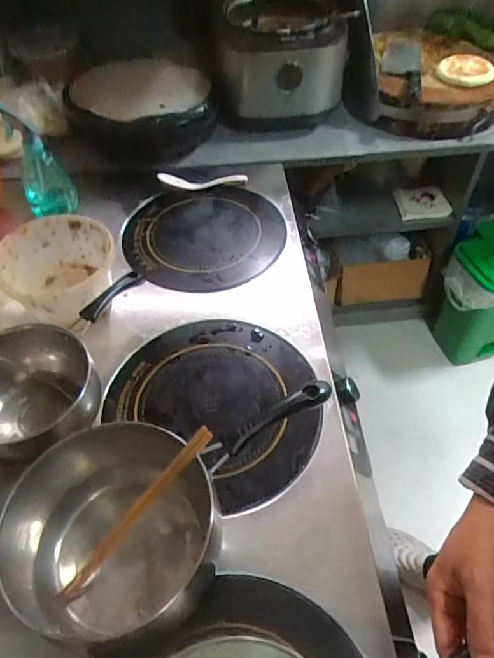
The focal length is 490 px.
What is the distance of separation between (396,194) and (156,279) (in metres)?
0.885

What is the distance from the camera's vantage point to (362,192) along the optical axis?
4.493 feet

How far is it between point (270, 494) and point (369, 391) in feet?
3.233

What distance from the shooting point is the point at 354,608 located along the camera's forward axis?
19.92 inches

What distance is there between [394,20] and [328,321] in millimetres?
833

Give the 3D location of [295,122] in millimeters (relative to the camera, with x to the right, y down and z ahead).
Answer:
(93, -396, 941)

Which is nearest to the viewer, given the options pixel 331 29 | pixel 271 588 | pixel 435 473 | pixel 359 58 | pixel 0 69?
pixel 271 588

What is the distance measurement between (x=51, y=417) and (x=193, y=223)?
402 mm

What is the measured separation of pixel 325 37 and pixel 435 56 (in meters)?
0.253

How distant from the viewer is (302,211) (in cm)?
131.1

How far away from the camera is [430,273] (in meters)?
1.483

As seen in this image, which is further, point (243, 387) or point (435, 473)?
point (435, 473)

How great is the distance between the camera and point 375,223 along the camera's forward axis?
1.350 metres

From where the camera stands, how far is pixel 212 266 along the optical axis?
0.796 meters

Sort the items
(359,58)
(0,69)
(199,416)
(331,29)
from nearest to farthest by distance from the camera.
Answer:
(199,416) → (331,29) → (359,58) → (0,69)

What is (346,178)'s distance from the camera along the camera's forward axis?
4.391 ft

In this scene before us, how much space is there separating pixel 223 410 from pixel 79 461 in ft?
0.674

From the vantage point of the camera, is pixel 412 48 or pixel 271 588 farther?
pixel 412 48

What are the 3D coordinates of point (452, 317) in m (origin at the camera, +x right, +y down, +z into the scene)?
(0.607, -0.033, 1.450)

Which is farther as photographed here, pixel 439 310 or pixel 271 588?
pixel 439 310

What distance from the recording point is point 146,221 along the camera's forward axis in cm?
85.5

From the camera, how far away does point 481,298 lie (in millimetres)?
1256

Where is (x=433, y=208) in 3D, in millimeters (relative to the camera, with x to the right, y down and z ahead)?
(495, -321, 1305)
